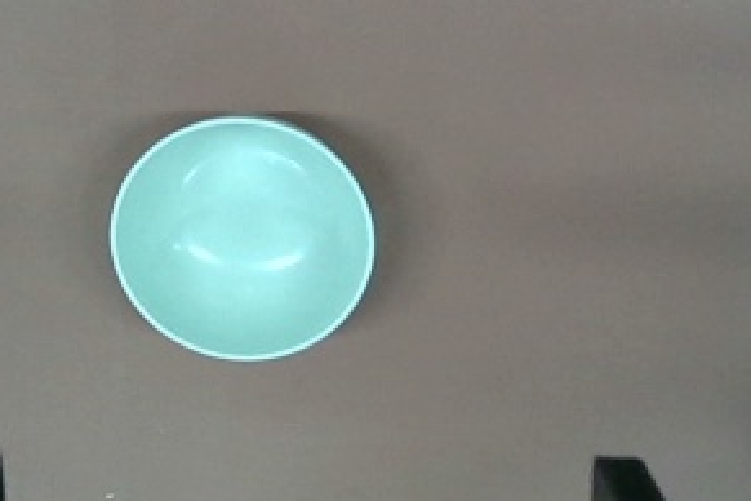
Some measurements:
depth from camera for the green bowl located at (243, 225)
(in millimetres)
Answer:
roughly 561 mm
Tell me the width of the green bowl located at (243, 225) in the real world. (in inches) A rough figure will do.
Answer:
roughly 5 in
